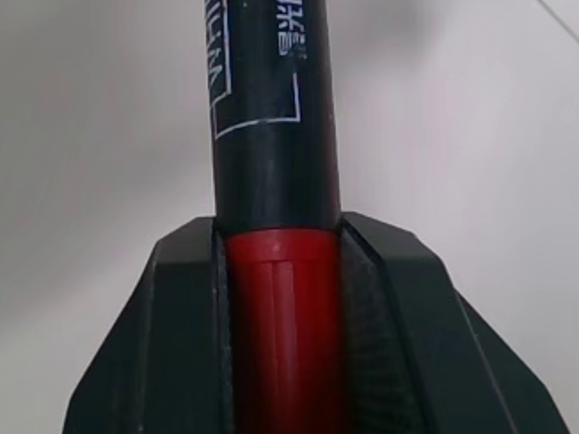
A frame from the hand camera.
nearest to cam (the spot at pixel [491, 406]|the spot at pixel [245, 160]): spot at pixel [491, 406]
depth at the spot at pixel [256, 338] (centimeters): 8
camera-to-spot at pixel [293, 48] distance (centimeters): 9
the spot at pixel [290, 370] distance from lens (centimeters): 8
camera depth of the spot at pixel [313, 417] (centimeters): 8
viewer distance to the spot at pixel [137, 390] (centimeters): 6
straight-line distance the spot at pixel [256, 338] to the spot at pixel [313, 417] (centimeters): 1
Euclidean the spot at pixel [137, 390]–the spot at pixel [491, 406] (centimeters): 3
